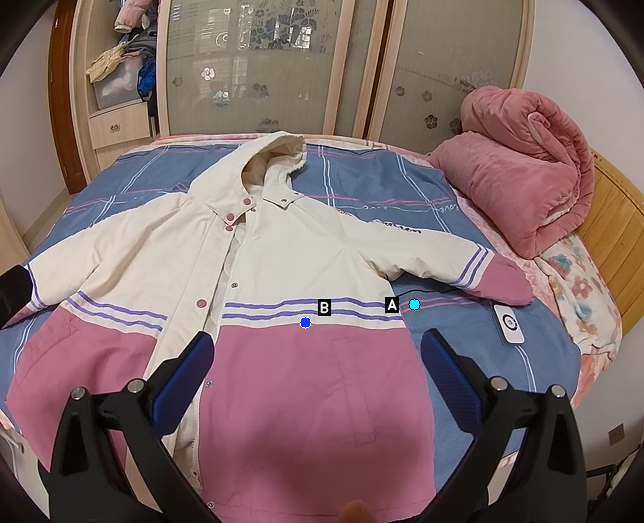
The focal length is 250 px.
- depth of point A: 393 mm
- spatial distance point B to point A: 193 mm
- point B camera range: 322 mm
